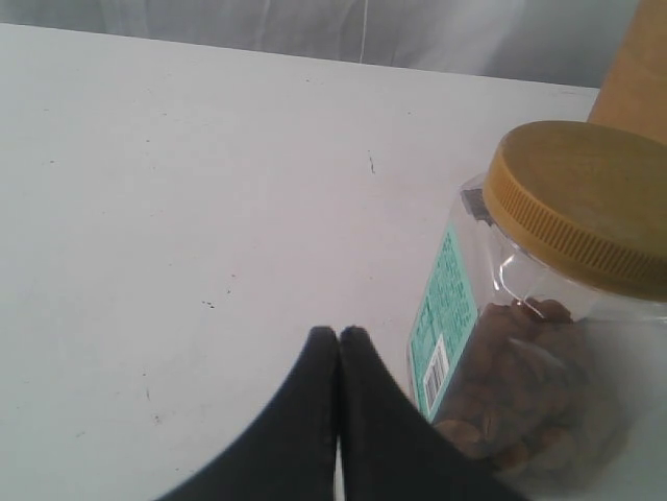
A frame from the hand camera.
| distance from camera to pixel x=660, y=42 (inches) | 14.1 |
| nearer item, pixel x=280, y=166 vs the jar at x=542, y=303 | jar at x=542, y=303 |
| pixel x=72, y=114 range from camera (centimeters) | 48.8 |
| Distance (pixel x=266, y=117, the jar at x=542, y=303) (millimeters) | 408 |
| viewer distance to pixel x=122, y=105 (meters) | 0.513 |
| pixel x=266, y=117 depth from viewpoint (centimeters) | 53.5 |
